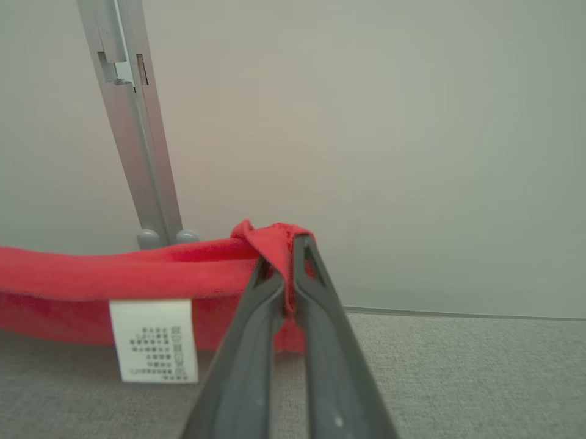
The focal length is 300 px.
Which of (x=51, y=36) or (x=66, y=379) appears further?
(x=51, y=36)

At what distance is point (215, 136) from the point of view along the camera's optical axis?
0.409 m

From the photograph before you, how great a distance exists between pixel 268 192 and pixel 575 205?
454 mm

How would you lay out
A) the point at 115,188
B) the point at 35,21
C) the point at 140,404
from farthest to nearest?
the point at 115,188 > the point at 35,21 > the point at 140,404

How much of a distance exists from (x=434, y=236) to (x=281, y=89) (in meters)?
0.323

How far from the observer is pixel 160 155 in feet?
1.395

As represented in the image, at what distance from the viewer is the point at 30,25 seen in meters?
0.336

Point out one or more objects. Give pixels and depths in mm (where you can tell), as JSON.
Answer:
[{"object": "pale wall", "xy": [437, 153], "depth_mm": 415}, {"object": "white care label", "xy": [153, 341]}, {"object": "grey metal post", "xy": [135, 141], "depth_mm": 414}, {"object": "garment", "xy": [41, 274]}]

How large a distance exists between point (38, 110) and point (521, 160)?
0.668 meters

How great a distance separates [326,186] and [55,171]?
0.415 metres

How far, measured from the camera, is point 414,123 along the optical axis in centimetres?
39.4

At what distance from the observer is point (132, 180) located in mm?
447

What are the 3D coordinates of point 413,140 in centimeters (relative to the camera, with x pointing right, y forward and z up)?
(15.9, 40.6, 10.5)

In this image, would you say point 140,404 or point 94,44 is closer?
point 140,404

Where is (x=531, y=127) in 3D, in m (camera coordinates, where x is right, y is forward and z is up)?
(0.306, 0.394, 0.119)

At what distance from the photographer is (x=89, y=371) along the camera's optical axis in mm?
181

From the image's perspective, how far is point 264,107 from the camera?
15.23 inches

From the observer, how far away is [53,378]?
174 millimetres
